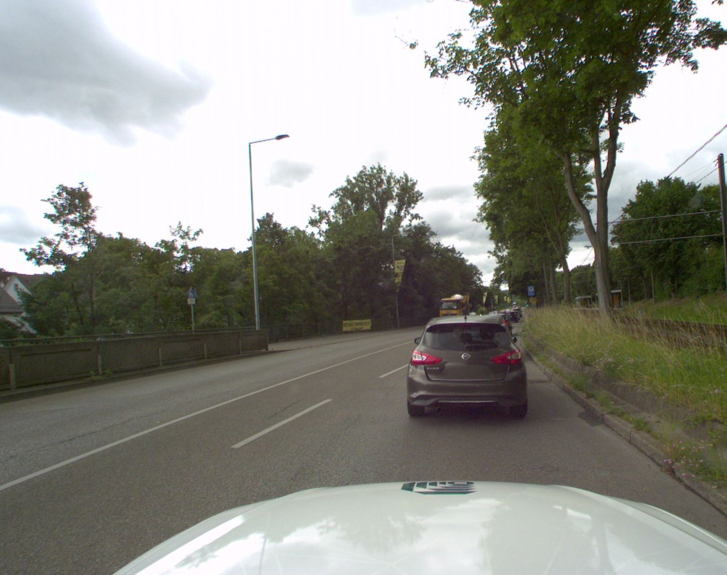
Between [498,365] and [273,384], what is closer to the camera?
[498,365]

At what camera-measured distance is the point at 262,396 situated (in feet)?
28.9

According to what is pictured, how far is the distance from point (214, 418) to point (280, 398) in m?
1.59

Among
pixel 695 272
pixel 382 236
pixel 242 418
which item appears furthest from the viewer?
pixel 382 236

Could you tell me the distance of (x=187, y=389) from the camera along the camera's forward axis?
33.8 feet

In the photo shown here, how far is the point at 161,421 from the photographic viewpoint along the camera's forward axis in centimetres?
703

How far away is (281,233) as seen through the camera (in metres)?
41.1

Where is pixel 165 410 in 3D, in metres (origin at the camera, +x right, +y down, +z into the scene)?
(-3.31, 2.08, 8.09)

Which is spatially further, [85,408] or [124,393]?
[124,393]

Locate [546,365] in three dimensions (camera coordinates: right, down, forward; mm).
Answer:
(4652, 1936, 10588)

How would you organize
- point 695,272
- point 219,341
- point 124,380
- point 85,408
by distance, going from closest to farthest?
1. point 85,408
2. point 124,380
3. point 219,341
4. point 695,272

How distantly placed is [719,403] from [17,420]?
9.68 m

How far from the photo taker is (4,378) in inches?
401

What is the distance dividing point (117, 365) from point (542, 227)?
2178 cm

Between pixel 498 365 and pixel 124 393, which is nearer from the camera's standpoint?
pixel 498 365

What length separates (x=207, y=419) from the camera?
7.05 m

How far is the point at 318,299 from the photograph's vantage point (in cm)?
3892

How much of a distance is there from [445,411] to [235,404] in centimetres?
398

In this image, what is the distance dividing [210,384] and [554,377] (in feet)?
26.0

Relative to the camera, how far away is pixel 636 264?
171 feet

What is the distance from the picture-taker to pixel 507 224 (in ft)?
79.2

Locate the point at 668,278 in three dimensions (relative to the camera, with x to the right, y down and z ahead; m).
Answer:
(31.86, -0.98, 42.03)

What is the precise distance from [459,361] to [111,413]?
5.90m
